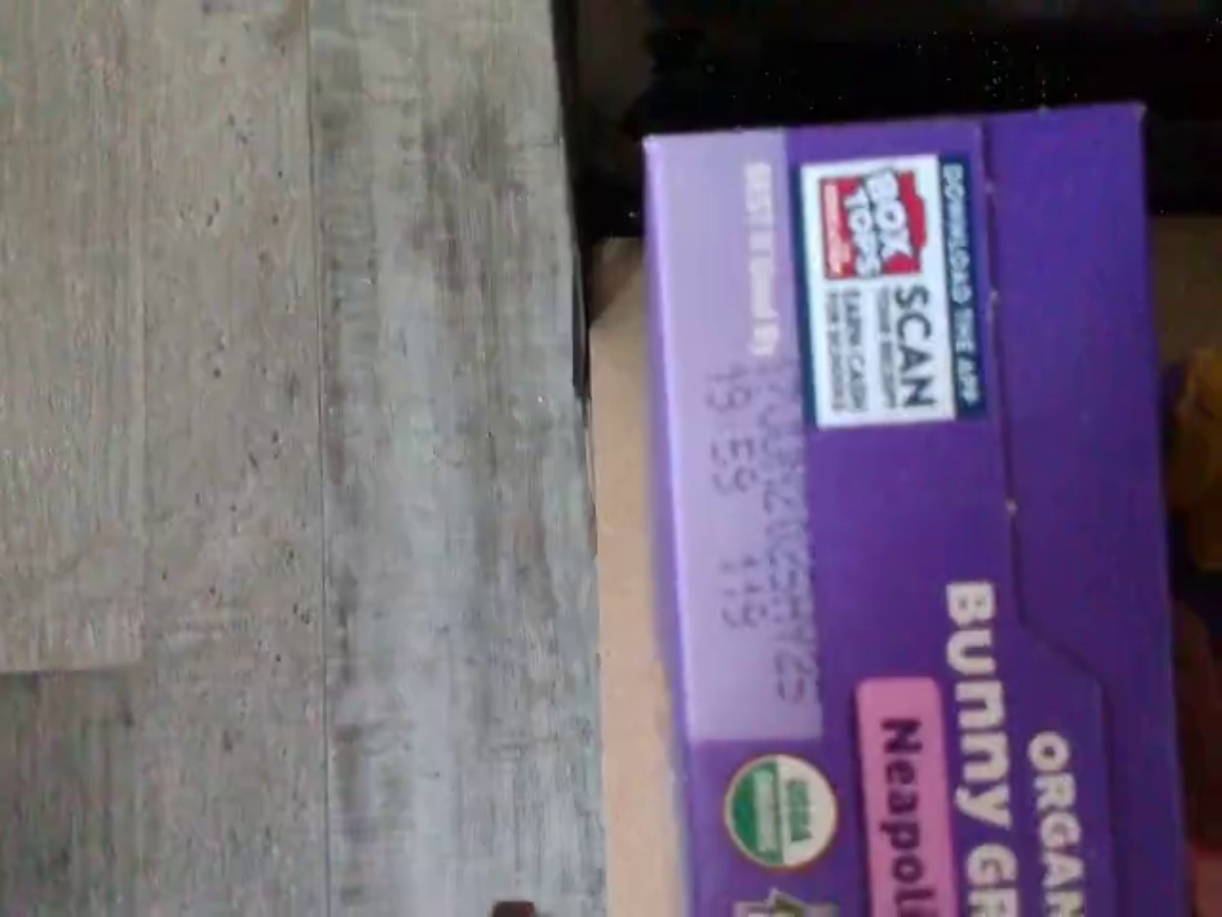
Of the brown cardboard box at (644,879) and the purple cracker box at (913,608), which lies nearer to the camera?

The purple cracker box.

